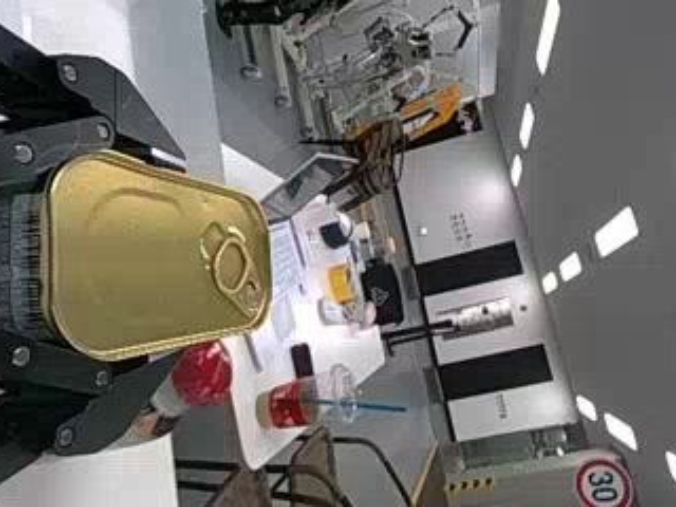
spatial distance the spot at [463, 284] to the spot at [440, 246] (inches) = 30.9
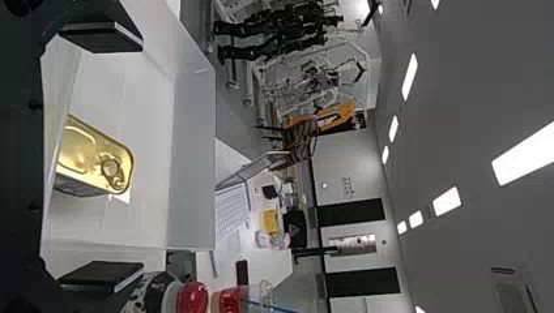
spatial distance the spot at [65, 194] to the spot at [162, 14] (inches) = 11.1
